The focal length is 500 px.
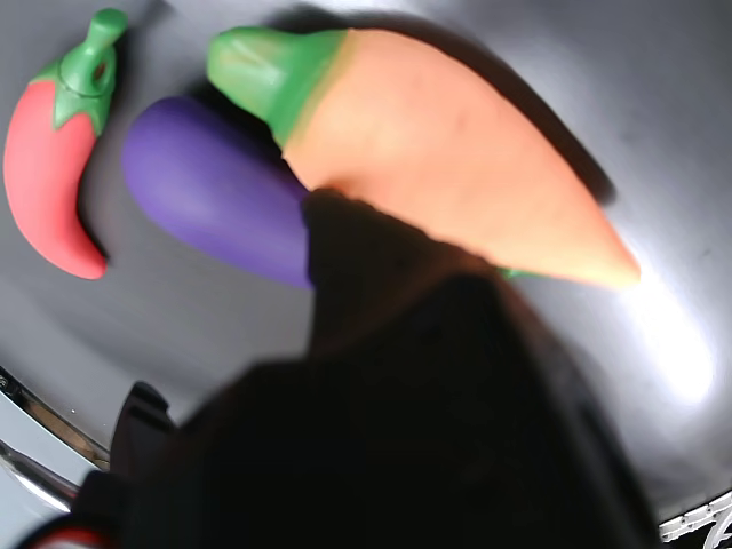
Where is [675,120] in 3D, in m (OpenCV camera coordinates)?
(0.103, -0.051, 0.122)

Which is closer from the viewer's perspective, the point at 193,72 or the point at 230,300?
the point at 193,72

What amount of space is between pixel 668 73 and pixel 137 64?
0.605 ft

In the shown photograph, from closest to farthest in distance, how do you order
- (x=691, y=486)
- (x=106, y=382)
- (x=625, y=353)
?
1. (x=625, y=353)
2. (x=691, y=486)
3. (x=106, y=382)

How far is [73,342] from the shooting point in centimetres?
30.6

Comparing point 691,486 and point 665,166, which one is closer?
point 665,166

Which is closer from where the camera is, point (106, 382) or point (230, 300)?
point (230, 300)

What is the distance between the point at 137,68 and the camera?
0.516 ft

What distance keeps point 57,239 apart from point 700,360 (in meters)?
0.312

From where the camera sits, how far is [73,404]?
386 millimetres

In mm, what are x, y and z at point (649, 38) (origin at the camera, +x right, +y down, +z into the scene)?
(88, -71, 108)

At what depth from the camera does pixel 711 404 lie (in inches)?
7.84

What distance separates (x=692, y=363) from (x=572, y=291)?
86 millimetres

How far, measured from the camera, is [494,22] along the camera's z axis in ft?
0.397

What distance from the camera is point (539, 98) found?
0.437 ft

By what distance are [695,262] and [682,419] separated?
114 millimetres

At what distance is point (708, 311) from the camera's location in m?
0.165

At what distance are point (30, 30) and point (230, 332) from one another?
0.184 meters

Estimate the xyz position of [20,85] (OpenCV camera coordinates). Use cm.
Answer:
(-15.9, -9.2, 17.0)

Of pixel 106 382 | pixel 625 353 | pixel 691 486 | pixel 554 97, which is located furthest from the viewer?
pixel 106 382

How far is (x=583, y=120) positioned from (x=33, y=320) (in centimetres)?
37.0

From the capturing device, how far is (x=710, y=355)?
0.179 metres

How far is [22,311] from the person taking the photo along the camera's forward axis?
0.307 m
